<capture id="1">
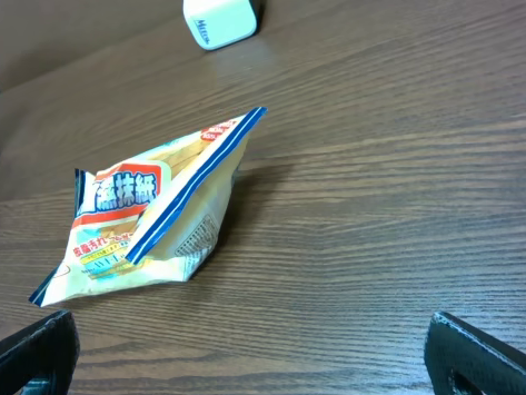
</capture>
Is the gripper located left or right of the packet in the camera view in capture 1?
right
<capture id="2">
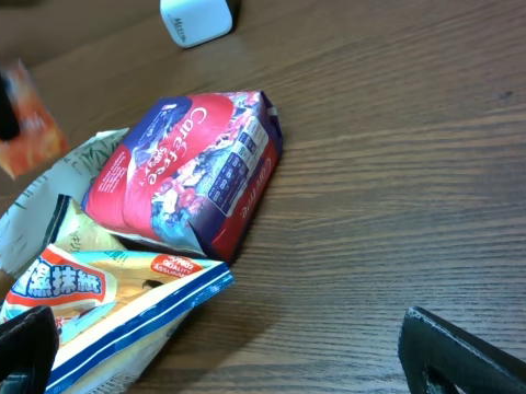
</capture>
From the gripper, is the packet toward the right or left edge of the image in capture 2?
left
